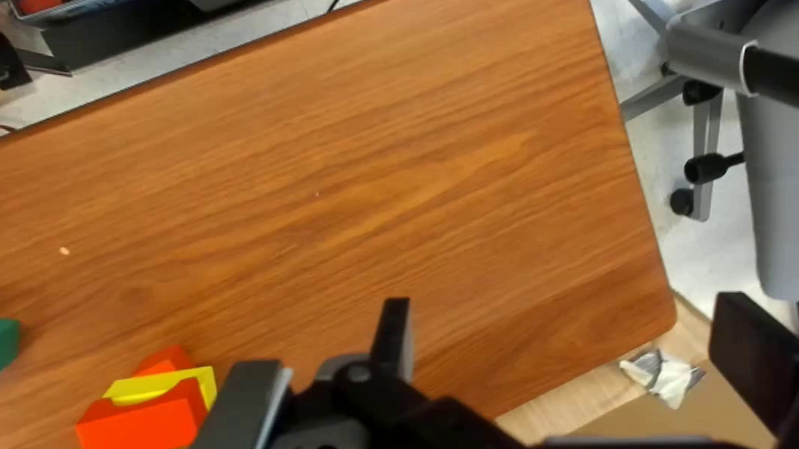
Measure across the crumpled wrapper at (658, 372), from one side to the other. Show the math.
Real span ≈ 3.7 cm
Edges: (646, 389), (672, 356)
Span in pixels = √((672 - 646)² + (389 - 356)²) = 42 px
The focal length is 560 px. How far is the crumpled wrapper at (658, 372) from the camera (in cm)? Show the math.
Distance = focal length · real span / span in pixels = 560 · 3.7 / 42 = 49.3 cm
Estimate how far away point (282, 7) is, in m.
1.019
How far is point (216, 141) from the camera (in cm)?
36.9
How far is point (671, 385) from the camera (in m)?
0.477
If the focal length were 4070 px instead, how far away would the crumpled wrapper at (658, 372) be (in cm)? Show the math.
Distance = focal length · real span / span in pixels = 4070 · 3.7 / 42 = 358.5 cm
